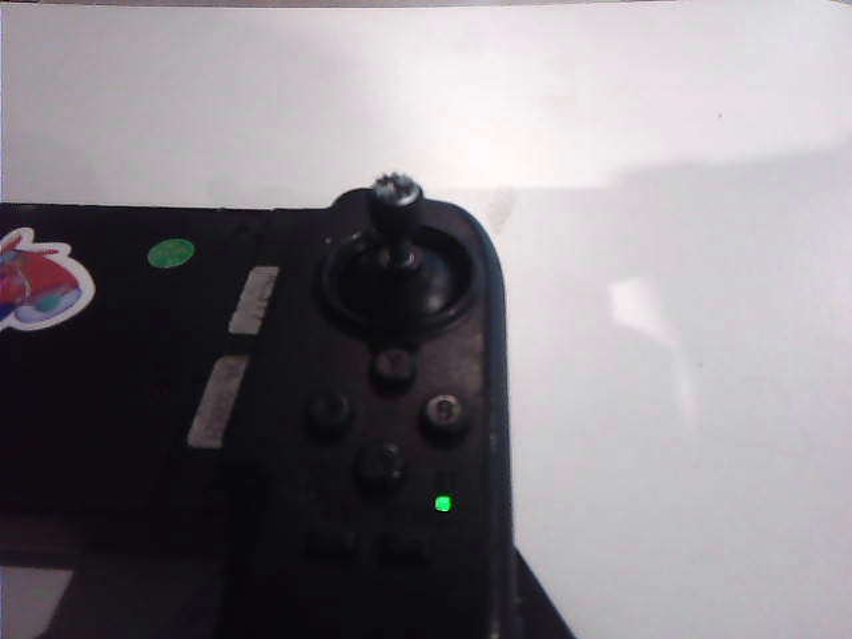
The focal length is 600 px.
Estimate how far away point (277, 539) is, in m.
0.084
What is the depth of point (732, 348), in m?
0.157
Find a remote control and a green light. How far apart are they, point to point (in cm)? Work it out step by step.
Remote control: pixel (365, 453), depth ≈ 9.0 cm
Green light: pixel (442, 502), depth ≈ 8.6 cm
Offset in the image plane ≈ 1.3 cm
Depth offset = 9.0 - 8.6 = 0.4 cm
Straight-line distance = √(offset in the image plane² + depth offset²) = √(1.3² + 0.4²) = 1.4 cm
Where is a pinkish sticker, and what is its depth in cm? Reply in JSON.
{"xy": [45, 286], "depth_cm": 13.3}
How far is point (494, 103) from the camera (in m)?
0.218
